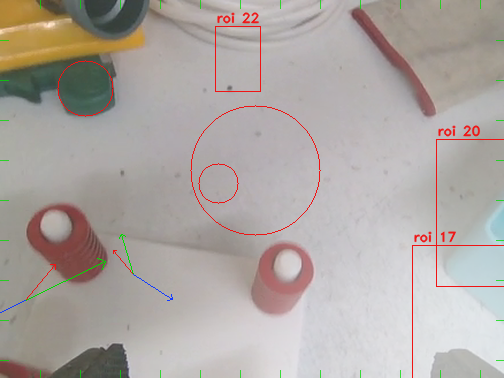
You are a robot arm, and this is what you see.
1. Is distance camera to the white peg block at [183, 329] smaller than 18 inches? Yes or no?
yes
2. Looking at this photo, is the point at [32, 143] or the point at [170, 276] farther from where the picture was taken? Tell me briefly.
It would be the point at [32, 143].
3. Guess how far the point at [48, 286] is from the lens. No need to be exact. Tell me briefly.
It's about 11 inches away.
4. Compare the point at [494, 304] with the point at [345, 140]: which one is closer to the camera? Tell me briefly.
The point at [494, 304], it seems.
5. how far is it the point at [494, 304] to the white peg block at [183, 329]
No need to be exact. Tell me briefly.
Straight line: 8 inches.
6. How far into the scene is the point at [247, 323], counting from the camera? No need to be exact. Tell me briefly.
Looks like 11 inches.
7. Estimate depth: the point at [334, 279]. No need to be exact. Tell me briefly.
12 inches from the camera.
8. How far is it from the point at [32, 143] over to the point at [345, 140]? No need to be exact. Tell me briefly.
Roughly 9 inches.
